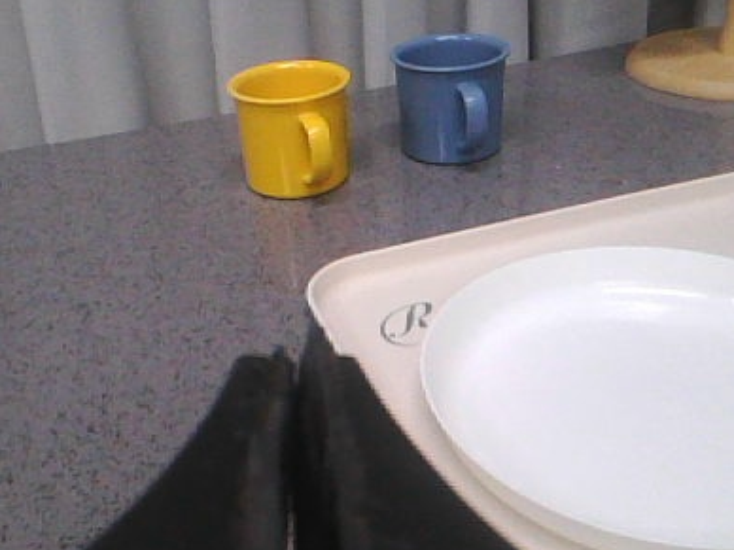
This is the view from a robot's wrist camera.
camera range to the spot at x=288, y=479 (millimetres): 101
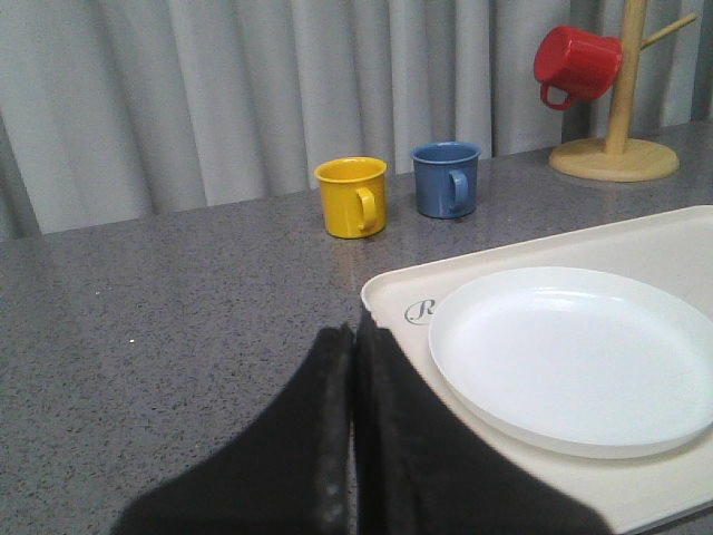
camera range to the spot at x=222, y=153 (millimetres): 687
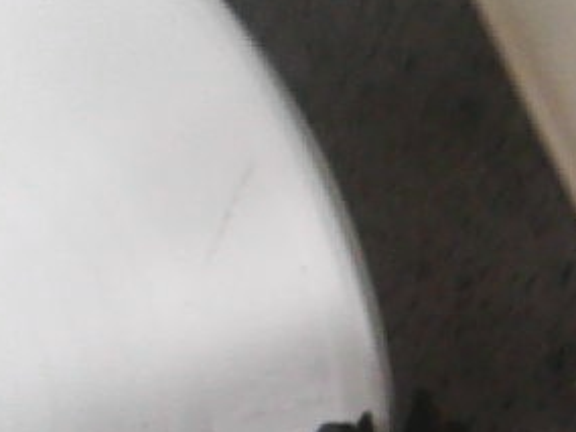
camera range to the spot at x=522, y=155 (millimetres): 202
